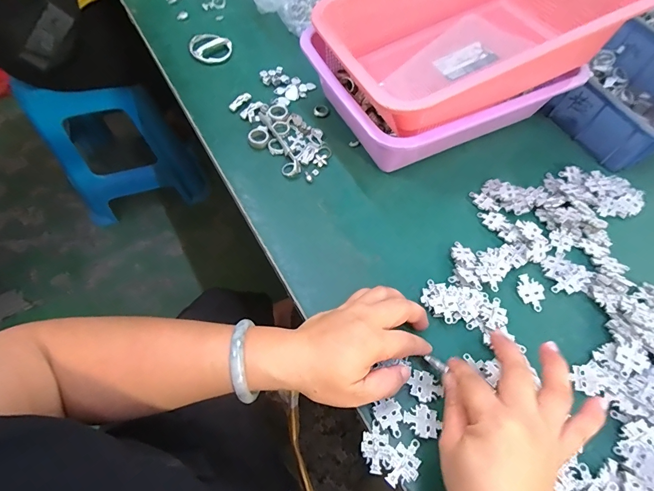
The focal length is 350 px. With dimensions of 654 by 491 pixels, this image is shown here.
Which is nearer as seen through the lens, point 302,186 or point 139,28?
point 302,186

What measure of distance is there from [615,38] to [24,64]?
1050 millimetres

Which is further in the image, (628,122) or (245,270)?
(245,270)

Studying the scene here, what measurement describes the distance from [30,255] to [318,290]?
47.17 inches

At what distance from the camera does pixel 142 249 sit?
3.943ft

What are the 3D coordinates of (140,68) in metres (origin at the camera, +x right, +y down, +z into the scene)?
(-0.448, -0.425, 0.850)

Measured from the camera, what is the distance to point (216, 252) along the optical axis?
1280mm

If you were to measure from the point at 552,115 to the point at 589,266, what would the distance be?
234mm

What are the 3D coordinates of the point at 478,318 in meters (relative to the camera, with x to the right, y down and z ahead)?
(0.145, 0.070, 0.341)

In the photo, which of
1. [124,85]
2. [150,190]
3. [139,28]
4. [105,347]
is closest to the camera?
[105,347]

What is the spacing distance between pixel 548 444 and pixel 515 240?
210mm

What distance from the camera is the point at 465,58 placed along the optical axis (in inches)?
17.04

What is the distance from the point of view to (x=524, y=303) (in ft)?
1.168

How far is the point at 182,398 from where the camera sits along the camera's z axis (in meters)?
0.296

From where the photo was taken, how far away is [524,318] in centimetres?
34.8

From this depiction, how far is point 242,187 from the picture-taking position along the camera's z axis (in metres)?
0.412

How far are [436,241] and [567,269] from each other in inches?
5.32

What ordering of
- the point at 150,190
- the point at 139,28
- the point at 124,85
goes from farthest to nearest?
the point at 150,190, the point at 124,85, the point at 139,28

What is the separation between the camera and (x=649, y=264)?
1.258 feet

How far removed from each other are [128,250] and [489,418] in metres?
1.225

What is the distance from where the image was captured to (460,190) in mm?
424

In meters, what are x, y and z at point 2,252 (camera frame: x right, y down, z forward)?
(-1.044, 0.022, 1.135)

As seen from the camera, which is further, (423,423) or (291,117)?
(291,117)
